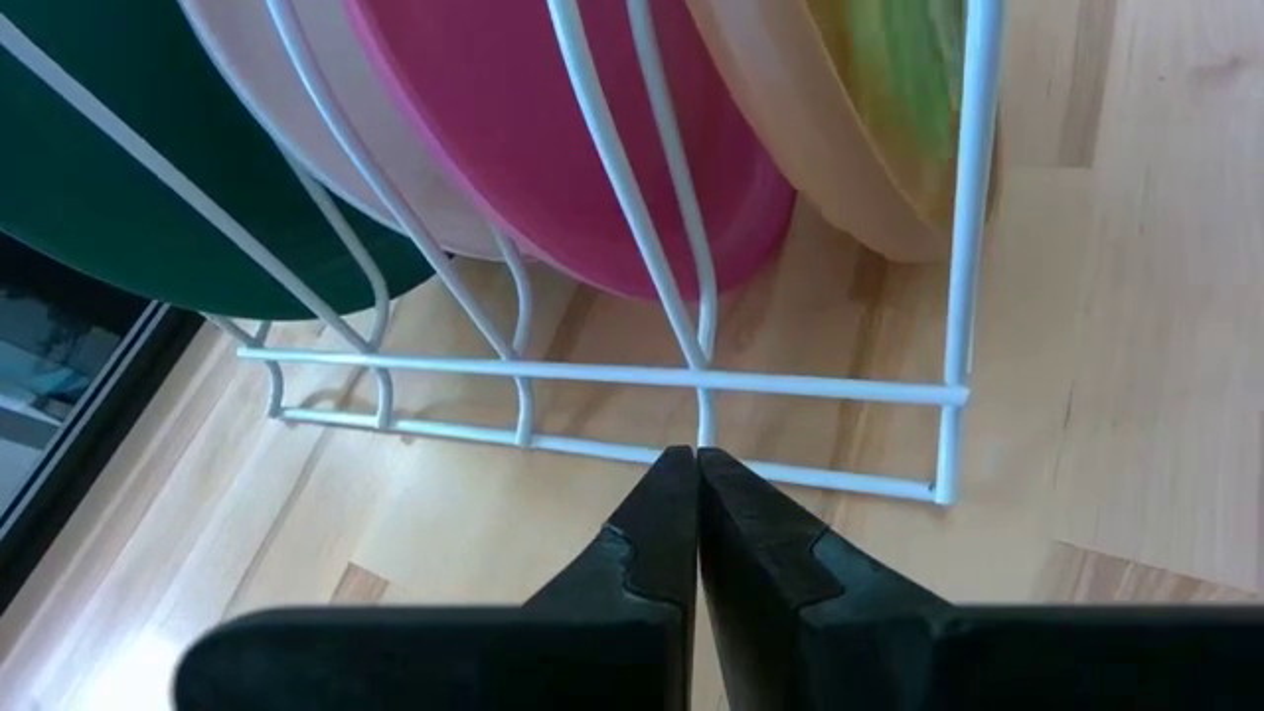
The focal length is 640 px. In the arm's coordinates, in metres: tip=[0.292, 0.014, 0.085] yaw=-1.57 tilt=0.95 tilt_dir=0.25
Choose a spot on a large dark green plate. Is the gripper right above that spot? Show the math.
Large dark green plate: pixel (89, 208)
Spot straight below the gripper: (777, 592)
Error right in the picture: about -0.169 m
Error up in the picture: about 0.092 m
Picture right, in the arm's axes = (cos(yaw), sin(yaw)) = (cos(-1.57), sin(-1.57)) = (0.001, -1.000)
Picture up, in the arm's axes = (-sin(yaw), cos(yaw)) = (1.000, 0.001)
Move = error right * picture right + error up * picture up = -0.169 * (0.001, -1.000) + 0.092 * (1.000, 0.001) = (0.092, 0.169) m
Goal = tip + move = (0.292, 0.014) + (0.092, 0.169) = (0.384, 0.183) m
Length of the move = sqrt(0.092^2 + 0.169^2) = 0.192 m
Lined up (within 0.02 m)? 0.192 >= 0.02, so no
